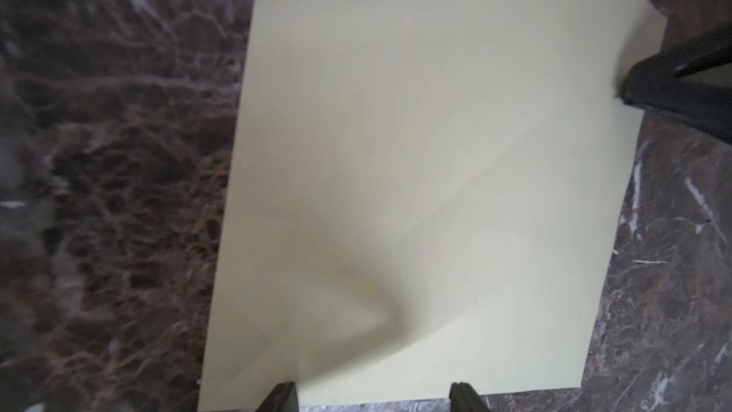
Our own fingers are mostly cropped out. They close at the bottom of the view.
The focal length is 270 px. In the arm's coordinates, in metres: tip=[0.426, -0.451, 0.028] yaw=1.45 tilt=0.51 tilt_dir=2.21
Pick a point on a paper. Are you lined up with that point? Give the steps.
Paper: at (436, 133)
Where the gripper would land: (359, 374)
Offset right in the picture ≈ 0.033 m
Offset up in the picture ≈ 0.088 m
Picture right, in the arm's axes = (cos(yaw), sin(yaw)) = (cos(1.45), sin(1.45)) = (0.121, 0.993)
Picture up, in the arm's axes = (-sin(yaw), cos(yaw)) = (-0.993, 0.121)
Move = offset right × picture right + offset up × picture up = 0.033 × (0.121, 0.993) + 0.088 × (-0.993, 0.121) = (-0.083, 0.043) m
Goal = tip + move = (0.426, -0.451) + (-0.083, 0.043) = (0.343, -0.408) m
Distance to move = √((-0.083)² + 0.043²) = 0.093 m
Lined up (within 0.02 m)? 0.093 ≥ 0.02, so no
